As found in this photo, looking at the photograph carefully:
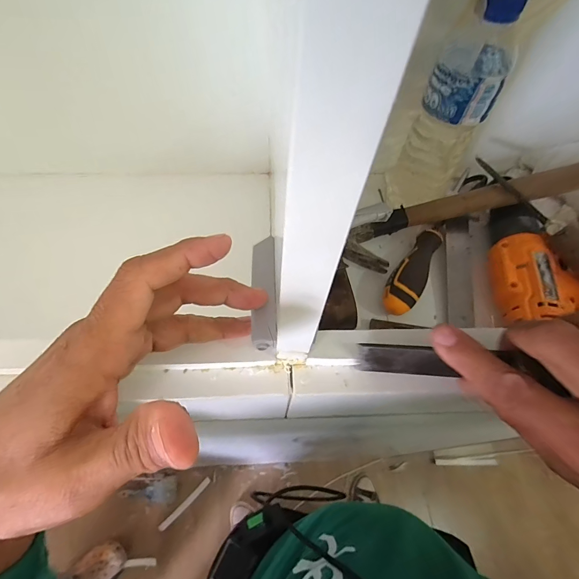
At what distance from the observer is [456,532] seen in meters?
1.248

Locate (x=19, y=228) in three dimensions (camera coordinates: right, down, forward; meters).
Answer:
(-0.375, -0.085, 0.457)

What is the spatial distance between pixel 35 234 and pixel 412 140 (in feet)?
1.675

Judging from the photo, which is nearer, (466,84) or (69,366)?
(69,366)

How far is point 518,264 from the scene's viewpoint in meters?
0.330

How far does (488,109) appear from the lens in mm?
300

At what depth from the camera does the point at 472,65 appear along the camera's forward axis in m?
0.308

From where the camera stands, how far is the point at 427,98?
12.25 inches

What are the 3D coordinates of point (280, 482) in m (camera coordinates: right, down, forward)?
(-0.037, 0.773, 1.341)

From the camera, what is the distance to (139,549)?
3.855 feet

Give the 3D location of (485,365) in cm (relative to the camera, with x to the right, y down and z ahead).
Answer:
(10.6, 4.1, 18.6)

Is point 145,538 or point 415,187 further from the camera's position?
point 145,538

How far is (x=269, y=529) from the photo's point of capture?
1.643 feet

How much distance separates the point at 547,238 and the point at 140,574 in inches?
59.95

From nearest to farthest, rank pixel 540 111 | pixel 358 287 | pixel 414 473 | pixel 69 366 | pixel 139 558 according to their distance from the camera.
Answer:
1. pixel 69 366
2. pixel 358 287
3. pixel 540 111
4. pixel 139 558
5. pixel 414 473

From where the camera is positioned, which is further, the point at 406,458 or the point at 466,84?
the point at 406,458

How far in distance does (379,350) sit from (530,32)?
28.5cm

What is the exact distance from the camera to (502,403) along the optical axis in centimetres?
18.0

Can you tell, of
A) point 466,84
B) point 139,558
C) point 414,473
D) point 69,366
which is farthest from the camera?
point 414,473

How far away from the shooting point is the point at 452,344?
199mm

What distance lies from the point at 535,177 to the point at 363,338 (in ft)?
1.028

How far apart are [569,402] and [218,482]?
4.612ft

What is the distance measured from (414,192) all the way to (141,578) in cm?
149.0
